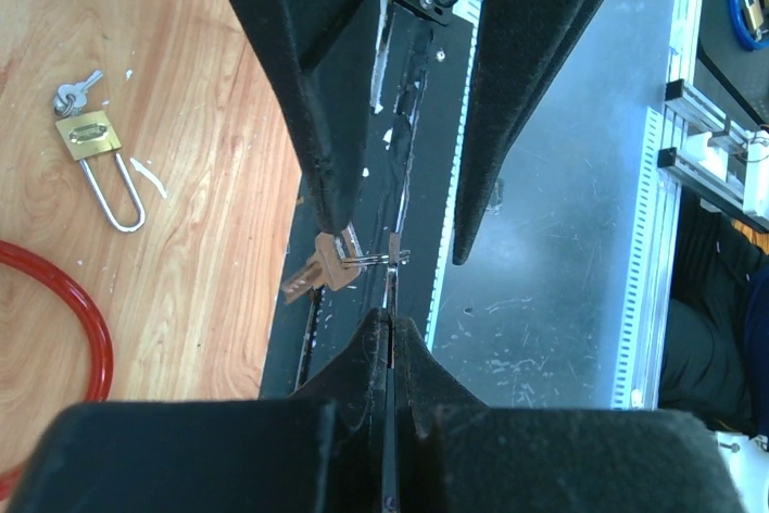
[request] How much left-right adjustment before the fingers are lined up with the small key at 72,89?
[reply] 210 mm to the left
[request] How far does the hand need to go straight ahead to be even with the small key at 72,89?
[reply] 193 mm
